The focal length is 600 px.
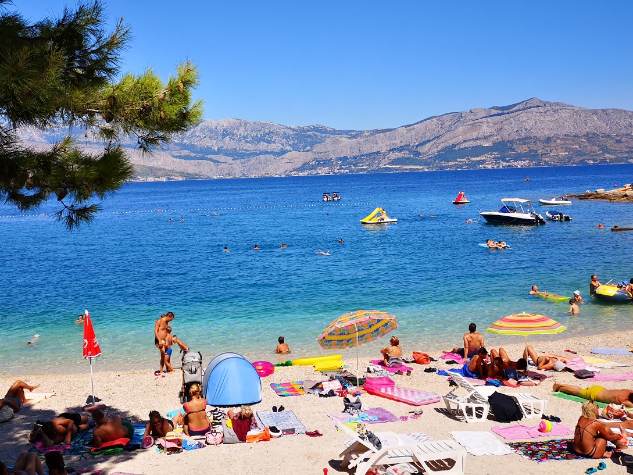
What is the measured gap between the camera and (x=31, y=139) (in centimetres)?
573

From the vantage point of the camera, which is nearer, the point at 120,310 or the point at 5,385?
the point at 5,385

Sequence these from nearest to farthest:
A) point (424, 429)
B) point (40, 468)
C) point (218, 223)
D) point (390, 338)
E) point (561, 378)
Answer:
1. point (40, 468)
2. point (424, 429)
3. point (561, 378)
4. point (390, 338)
5. point (218, 223)

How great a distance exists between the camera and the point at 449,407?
1224 cm

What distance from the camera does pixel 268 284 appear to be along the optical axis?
3129 centimetres

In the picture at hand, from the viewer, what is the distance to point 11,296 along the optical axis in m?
30.1

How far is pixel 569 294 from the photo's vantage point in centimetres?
2618

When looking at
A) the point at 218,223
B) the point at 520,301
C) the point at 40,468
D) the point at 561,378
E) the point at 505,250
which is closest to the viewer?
the point at 40,468

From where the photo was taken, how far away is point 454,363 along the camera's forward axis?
53.5ft

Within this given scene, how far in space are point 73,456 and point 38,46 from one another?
24.1 ft

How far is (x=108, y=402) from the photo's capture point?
13.4m

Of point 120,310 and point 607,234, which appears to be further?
point 607,234

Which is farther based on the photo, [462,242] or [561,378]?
[462,242]

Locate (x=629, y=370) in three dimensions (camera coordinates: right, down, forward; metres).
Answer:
(7.35, 3.10, 15.11)

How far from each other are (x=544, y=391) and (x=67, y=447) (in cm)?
980

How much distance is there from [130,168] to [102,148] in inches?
15.6

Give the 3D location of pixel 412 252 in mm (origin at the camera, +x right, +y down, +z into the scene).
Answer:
(6486, 987, 41747)

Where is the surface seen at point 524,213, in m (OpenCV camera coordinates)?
(19.83, -2.43, 59.80)

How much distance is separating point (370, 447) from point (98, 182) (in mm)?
5850

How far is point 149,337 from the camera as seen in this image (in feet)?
70.1

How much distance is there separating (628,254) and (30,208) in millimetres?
36132

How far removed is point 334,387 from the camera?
13.8 metres

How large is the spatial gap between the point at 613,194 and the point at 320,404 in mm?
78182
